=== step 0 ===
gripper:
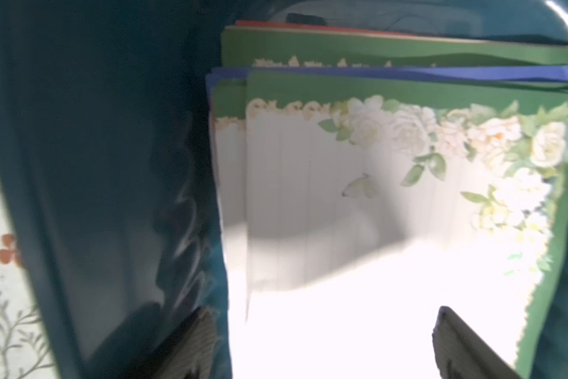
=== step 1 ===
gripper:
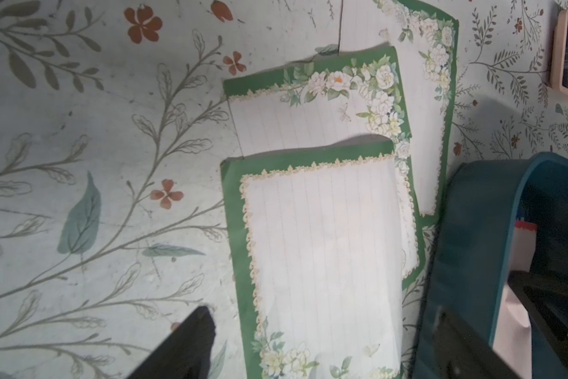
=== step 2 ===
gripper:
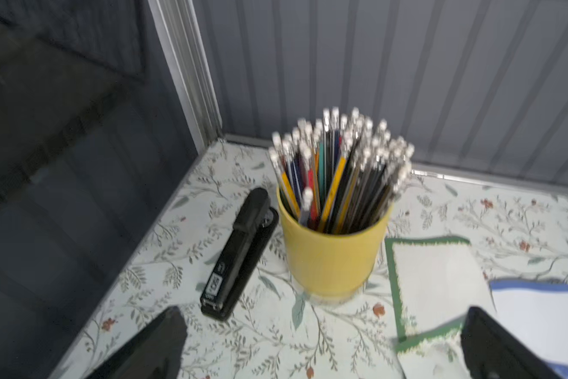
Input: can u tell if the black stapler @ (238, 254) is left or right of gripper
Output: left
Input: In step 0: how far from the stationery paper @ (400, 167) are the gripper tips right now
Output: around 5.4cm
